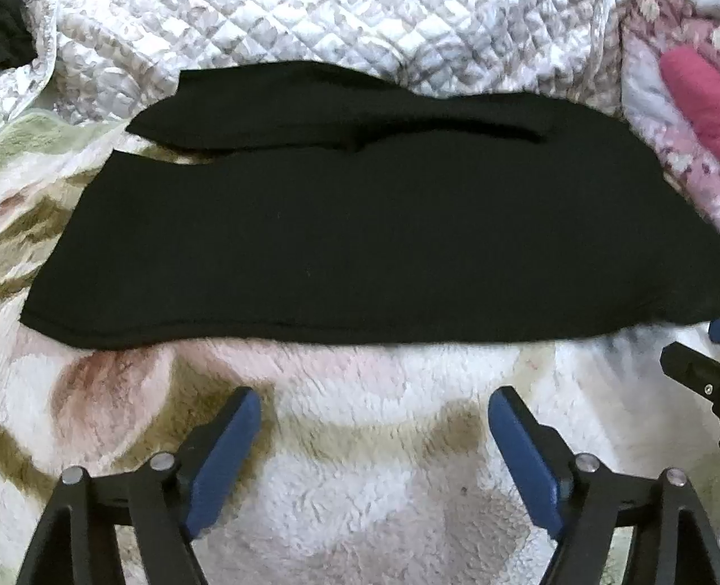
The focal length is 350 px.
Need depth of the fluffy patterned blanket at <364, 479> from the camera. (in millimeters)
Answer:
106 mm.
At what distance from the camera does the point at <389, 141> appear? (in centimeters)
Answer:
25.5 cm.
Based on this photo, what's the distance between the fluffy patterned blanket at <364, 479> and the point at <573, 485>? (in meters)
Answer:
0.069 m.
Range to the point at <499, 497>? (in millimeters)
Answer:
100 mm.
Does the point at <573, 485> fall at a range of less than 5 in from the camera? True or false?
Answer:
True.
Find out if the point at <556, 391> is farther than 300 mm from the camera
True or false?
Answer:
False.
